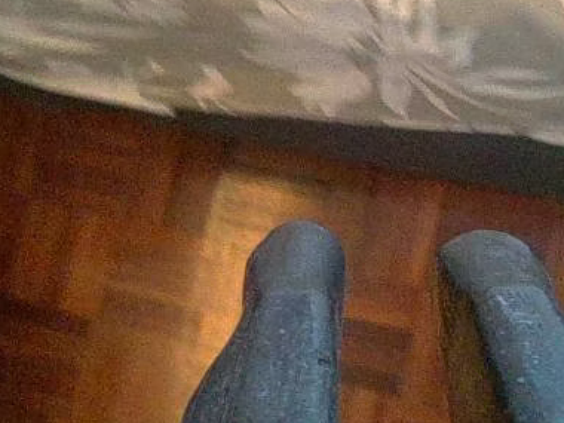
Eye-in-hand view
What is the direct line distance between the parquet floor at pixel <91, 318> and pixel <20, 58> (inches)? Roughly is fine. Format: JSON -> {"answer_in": 17}
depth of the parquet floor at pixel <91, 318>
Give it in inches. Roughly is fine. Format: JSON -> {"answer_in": 33}
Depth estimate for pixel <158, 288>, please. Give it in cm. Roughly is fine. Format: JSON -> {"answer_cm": 80}
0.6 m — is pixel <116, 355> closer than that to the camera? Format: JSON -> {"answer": false}
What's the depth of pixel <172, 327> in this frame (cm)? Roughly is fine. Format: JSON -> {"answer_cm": 79}
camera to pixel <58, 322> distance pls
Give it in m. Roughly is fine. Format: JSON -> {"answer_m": 0.85}
